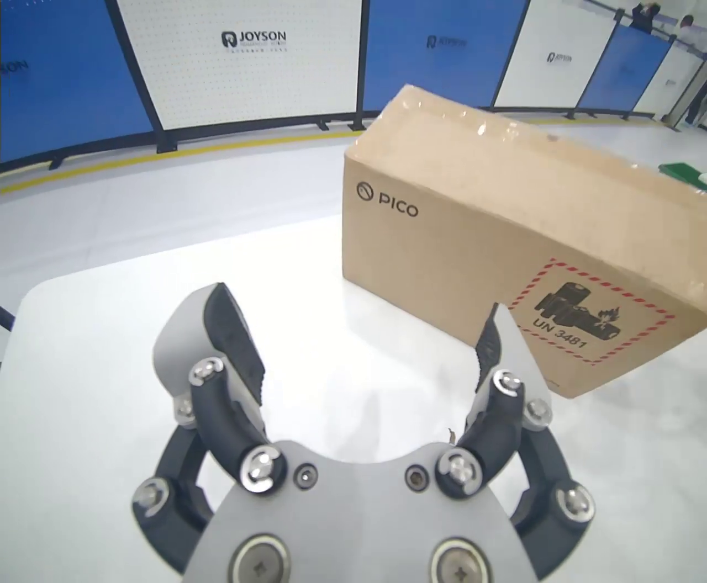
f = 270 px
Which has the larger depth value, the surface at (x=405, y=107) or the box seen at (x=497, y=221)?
the surface at (x=405, y=107)
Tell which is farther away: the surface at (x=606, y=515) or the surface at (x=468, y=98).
the surface at (x=468, y=98)
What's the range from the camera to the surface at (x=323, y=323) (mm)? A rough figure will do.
316 millimeters
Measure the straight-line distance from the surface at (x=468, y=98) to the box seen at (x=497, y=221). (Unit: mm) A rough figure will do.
2931 millimeters
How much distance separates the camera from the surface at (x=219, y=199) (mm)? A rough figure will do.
1510 millimeters
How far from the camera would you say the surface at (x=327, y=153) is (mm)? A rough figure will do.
1920 millimeters
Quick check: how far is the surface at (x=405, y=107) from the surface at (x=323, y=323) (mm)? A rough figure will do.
247 millimeters
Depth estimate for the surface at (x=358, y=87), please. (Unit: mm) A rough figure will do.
2004 millimeters
